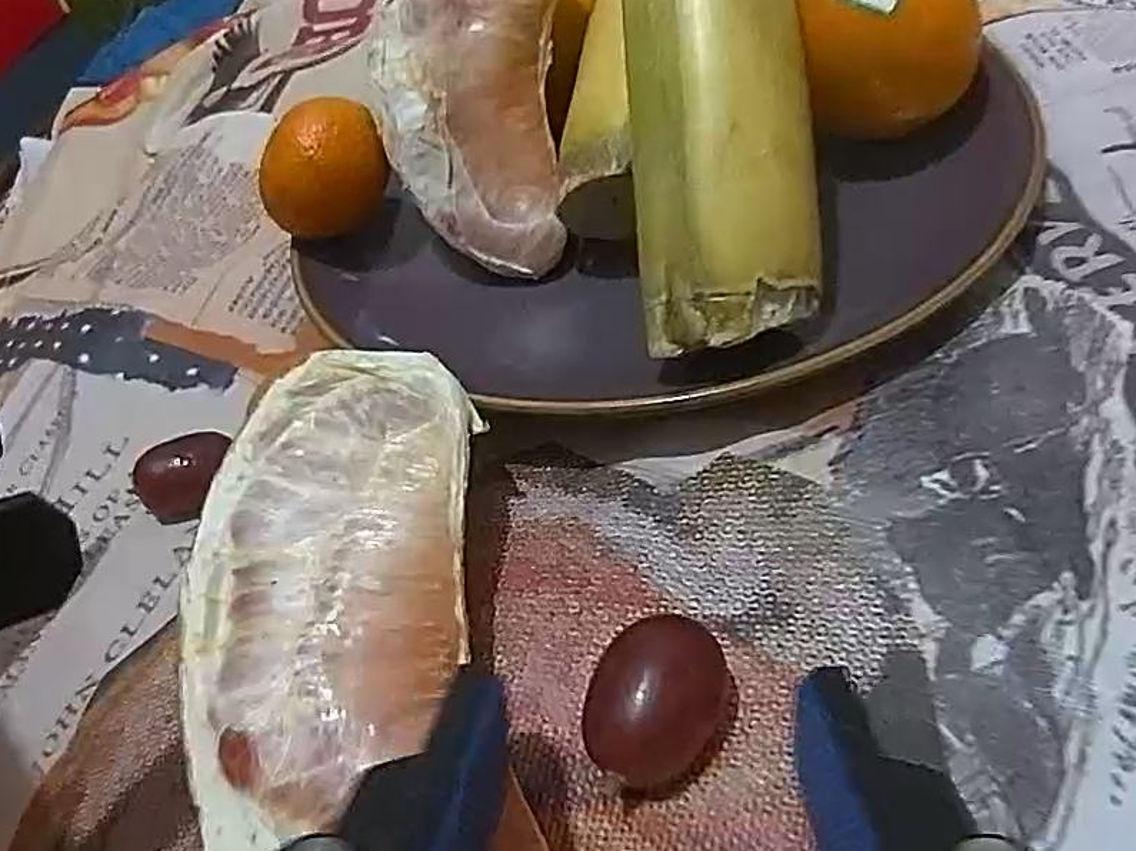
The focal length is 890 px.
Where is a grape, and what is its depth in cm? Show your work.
Location: (655, 687)
Edge pixels: (598, 770), (716, 639)
Size in pixels = sqrt((716 - 598)^2 + (770 - 639)^2) = 176 px
Physical size ≈ 2.6 cm
Distance from the camera = focal length * physical size / size in pixels = 890 * 2.6 / 176 = 13.1 cm
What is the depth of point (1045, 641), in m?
0.128
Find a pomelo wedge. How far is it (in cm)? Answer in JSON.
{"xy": [326, 591], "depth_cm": 13.2}
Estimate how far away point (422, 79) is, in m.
0.190
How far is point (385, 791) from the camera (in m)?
0.089
